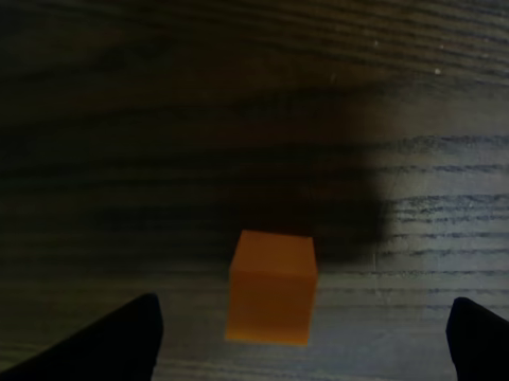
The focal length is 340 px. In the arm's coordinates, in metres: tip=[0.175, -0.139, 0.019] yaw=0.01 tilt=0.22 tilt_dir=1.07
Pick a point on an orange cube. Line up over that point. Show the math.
Orange cube: at (273, 288)
Where the gripper would land: (300, 310)
Offset right in the picture ≈ -0.008 m
Offset up in the picture ≈ 0.007 m
Picture right, in the arm's axes = (cos(yaw), sin(yaw)) = (cos(0.01), sin(0.01)) = (1.000, 0.010)
Picture up, in the arm's axes = (-sin(yaw), cos(yaw)) = (-0.010, 1.000)
Move = offset right × picture right + offset up × picture up = -0.008 × (1.000, 0.010) + 0.007 × (-0.010, 1.000) = (-0.008, 0.007) m
Goal = tip + move = (0.175, -0.139) + (-0.008, 0.007) = (0.167, -0.132) m
Length of the move = √((-0.008)² + 0.007²) = 0.011 m
Lined up before the move (within 0.02 m)? 0.011 < 0.02, so yes
